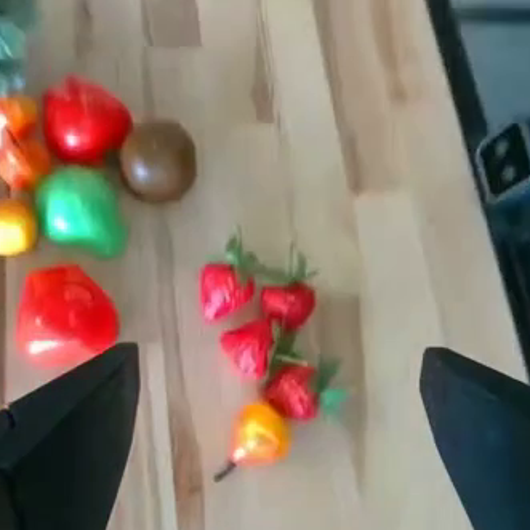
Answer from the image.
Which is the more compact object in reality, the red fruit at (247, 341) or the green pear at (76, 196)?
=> the red fruit
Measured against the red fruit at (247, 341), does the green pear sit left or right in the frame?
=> left
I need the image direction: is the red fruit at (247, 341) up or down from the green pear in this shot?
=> down
